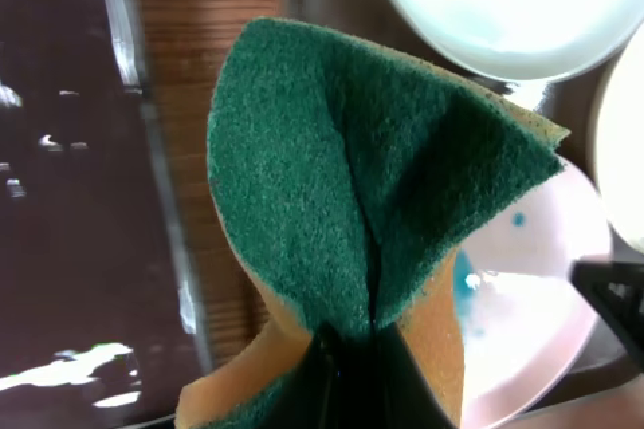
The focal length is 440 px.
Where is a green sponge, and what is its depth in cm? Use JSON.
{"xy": [373, 154], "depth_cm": 8.9}
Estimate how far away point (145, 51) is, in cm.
17.3
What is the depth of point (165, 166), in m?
0.186
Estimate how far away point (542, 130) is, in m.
0.087
